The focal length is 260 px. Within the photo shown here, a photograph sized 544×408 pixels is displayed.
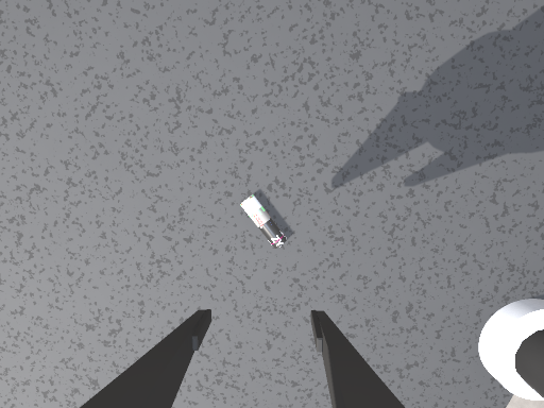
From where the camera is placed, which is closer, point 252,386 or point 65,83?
point 65,83

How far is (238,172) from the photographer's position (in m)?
0.227

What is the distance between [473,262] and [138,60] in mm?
344

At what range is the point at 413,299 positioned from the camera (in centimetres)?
24.0

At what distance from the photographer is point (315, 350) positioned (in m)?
0.250

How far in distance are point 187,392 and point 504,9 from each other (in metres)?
0.442

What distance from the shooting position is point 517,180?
0.732 ft

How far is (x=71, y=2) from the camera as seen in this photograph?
21.0 centimetres

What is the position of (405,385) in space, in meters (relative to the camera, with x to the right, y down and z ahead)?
(0.132, 0.179, 0.254)

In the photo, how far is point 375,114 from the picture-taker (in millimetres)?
217

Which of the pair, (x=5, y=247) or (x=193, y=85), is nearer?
(x=193, y=85)

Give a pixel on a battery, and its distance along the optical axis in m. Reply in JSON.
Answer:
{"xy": [264, 221], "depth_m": 0.218}

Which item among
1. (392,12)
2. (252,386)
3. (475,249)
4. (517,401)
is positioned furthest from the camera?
(517,401)

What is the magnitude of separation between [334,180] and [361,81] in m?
0.085

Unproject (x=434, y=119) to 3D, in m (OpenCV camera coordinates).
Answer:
(0.137, -0.072, 0.217)

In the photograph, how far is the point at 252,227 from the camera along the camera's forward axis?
0.234 meters

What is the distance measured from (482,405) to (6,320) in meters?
0.478

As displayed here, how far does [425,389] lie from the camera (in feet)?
0.832
